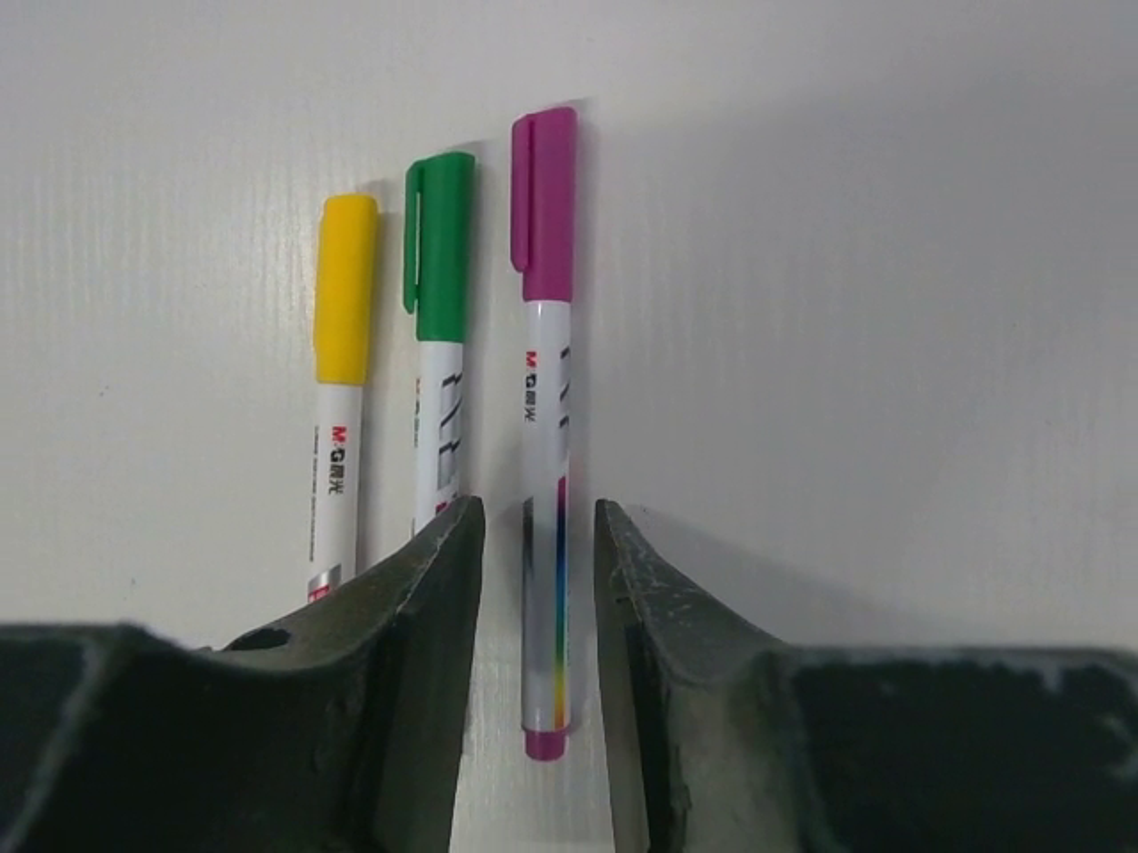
The width across the purple cap @ 543,169 works out to 1.3 cm.
The z-distance from the camera to the purple cap @ 543,169 is 14.5 cm.
End to end, the purple cap @ 543,169 spans about 3.9 cm.
